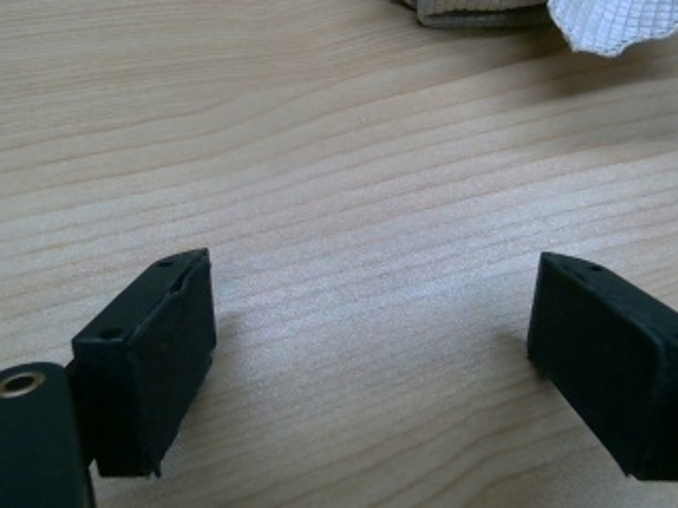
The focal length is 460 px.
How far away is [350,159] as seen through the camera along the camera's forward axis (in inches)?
5.13

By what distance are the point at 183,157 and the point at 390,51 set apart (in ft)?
0.26

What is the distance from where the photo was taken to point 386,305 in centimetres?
10.8

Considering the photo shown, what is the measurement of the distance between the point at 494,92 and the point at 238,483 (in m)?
0.13

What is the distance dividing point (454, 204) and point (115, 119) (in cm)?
10.3

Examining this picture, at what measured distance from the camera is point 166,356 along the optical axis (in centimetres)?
7.0

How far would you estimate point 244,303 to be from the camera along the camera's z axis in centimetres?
10.8

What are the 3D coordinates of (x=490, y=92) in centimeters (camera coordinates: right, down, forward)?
(4.8, -5.1, 14.5)

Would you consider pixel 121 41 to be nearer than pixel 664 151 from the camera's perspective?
No

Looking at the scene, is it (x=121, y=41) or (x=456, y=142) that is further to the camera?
(x=121, y=41)

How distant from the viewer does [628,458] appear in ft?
0.22

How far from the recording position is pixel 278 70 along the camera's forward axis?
0.487ft

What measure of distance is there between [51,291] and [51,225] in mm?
20

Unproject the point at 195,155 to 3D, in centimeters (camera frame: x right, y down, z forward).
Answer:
(-4.1, -2.8, 13.0)

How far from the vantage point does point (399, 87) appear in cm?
14.5

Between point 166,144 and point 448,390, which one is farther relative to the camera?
point 166,144

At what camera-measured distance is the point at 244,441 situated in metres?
0.09

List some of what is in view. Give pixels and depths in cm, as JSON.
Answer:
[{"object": "cloth", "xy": [626, 22], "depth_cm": 12.6}]
